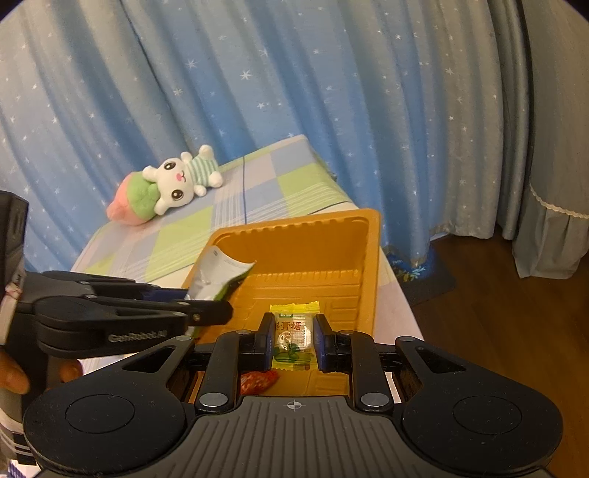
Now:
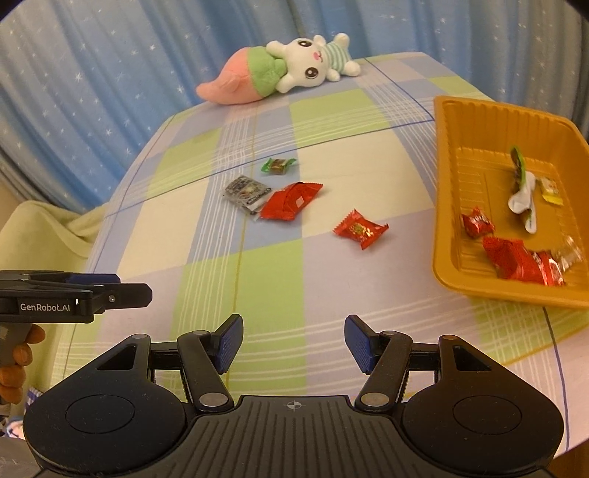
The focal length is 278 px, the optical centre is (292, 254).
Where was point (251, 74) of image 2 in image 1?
[130, 204]
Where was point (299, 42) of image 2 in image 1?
[165, 166]
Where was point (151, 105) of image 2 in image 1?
[85, 216]
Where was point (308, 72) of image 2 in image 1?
[174, 195]
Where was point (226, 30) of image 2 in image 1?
[132, 144]
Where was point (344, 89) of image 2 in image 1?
[203, 207]
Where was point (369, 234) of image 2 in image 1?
hidden
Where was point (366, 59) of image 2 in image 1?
[244, 157]
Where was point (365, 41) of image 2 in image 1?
[249, 134]
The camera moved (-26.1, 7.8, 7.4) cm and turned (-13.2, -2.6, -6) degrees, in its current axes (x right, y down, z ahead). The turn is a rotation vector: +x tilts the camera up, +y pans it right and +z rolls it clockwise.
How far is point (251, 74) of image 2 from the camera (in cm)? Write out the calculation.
Same point in image 1: (130, 204)
Lens distortion: too large to triangulate
Depth by eye: about 47.9 cm
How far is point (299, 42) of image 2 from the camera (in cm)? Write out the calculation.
Same point in image 1: (165, 166)
Lens distortion: too large to triangulate
Depth by eye: about 45.9 cm
